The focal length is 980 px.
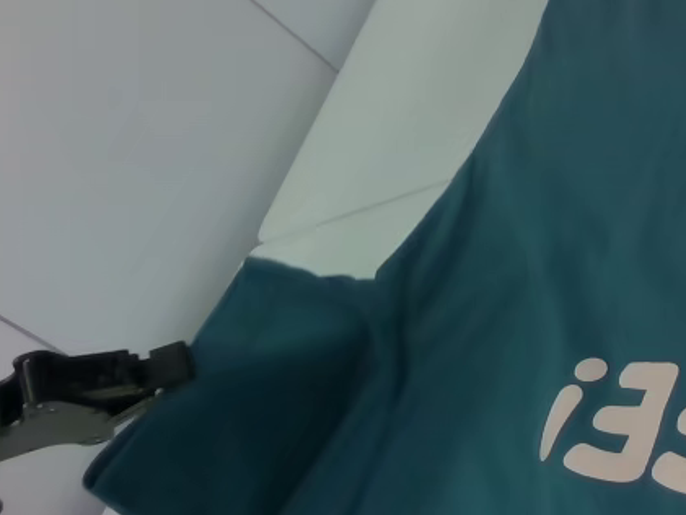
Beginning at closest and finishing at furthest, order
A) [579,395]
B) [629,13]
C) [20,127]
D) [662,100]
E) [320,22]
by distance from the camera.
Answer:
[579,395]
[662,100]
[629,13]
[20,127]
[320,22]

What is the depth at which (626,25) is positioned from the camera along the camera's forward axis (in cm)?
57.2

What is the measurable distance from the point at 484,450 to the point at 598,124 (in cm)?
19.5

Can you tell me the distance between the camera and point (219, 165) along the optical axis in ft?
3.08

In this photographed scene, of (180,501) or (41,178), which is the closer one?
(180,501)

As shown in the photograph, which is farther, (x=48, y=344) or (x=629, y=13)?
(x=48, y=344)

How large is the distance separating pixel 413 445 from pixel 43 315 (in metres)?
0.47

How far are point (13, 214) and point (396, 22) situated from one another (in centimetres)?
39.2

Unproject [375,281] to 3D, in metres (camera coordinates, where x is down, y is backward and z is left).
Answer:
(0.015, -0.617, -0.020)

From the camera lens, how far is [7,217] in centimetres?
84.3

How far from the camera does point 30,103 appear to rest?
33.87 inches

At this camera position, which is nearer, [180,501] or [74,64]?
[180,501]

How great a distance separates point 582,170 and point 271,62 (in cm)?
51.7

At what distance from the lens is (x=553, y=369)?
0.44 metres

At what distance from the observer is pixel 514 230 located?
0.54 m

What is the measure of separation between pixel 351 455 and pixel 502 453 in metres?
0.11

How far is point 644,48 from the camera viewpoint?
0.54m

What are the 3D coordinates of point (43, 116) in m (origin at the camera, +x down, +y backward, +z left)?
(-0.123, -0.865, 0.262)

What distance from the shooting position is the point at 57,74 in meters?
0.87

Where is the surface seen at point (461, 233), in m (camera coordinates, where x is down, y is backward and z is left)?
(-0.014, -0.572, -0.069)

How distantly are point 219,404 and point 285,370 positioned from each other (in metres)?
0.04

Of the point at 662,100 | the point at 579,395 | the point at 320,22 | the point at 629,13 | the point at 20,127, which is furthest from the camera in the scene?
the point at 320,22

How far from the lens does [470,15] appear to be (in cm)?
78.9
